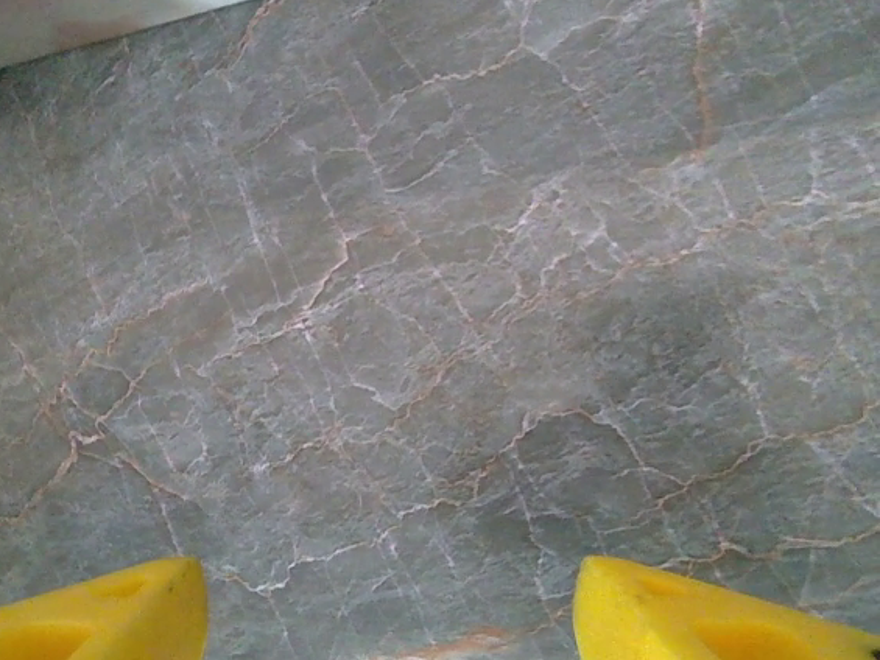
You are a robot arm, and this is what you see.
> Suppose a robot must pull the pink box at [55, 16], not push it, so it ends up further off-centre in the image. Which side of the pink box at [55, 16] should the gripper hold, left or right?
left
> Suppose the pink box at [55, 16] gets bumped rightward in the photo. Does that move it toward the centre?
yes
